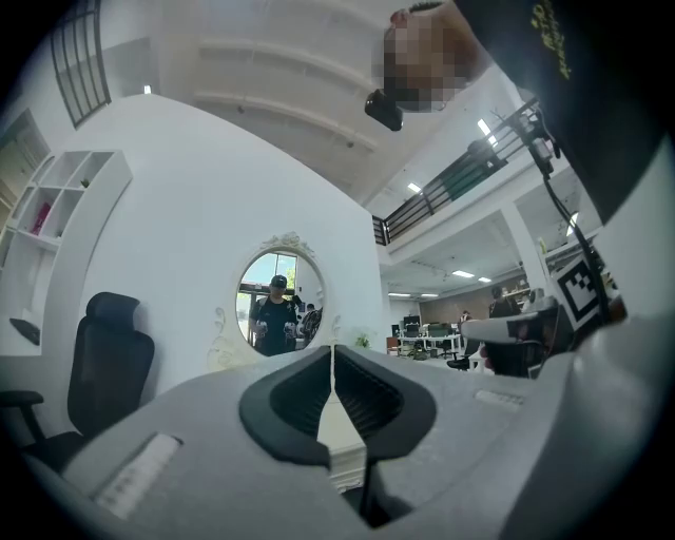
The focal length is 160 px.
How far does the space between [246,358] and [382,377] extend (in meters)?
0.762

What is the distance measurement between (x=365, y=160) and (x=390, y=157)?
84.2cm

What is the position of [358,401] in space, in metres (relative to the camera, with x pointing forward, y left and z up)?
(0.082, -0.013, -0.083)

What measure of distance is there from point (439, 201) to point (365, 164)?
9.134ft

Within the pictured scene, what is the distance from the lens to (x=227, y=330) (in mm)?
596

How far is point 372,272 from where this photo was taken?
1134 millimetres

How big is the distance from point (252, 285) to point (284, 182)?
76.2 centimetres

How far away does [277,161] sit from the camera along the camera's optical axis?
1.094 meters

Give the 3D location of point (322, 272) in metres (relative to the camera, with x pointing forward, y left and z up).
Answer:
(0.897, 0.087, -0.025)

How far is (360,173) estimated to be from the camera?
4.703 meters

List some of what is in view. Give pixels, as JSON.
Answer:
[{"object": "mirror", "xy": [277, 300]}]

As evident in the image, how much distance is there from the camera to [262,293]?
0.766 m

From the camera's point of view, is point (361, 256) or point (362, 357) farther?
point (361, 256)

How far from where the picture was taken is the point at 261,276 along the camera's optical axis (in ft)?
2.595

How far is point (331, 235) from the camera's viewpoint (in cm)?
105.7

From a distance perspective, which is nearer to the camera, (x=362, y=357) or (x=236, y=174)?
(x=362, y=357)

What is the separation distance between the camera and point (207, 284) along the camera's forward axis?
0.619m

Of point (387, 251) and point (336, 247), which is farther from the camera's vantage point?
point (387, 251)
